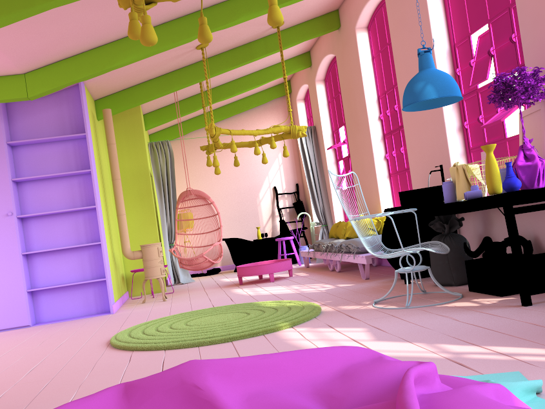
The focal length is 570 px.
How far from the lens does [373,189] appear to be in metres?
8.78

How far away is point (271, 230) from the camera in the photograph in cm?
1316

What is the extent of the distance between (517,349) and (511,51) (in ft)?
10.9

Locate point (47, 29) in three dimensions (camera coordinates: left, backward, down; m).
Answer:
(2.23, -5.68, -1.73)

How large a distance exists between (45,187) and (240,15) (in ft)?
10.9

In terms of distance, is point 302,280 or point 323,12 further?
point 323,12

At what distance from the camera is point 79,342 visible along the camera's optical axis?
5.24 m

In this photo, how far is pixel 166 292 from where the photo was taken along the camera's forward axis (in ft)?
30.7

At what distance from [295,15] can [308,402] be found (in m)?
8.01

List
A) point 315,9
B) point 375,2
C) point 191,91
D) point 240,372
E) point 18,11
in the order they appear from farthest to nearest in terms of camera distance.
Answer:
point 191,91 → point 315,9 → point 375,2 → point 18,11 → point 240,372

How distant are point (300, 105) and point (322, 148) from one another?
2.02 m

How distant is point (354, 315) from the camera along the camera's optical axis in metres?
4.64

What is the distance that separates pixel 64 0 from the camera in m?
4.69

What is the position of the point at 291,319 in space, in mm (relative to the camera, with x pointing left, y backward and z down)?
(-156, -4596, 925)

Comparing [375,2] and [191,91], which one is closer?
[375,2]

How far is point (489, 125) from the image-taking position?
5.39 m

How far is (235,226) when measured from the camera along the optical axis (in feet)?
42.8

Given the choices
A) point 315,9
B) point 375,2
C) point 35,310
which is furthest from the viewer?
point 315,9

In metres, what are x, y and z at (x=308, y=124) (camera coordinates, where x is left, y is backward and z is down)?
(-0.81, -12.94, -1.80)

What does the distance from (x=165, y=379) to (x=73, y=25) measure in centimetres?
533

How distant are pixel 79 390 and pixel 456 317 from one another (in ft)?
8.35

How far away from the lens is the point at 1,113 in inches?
283
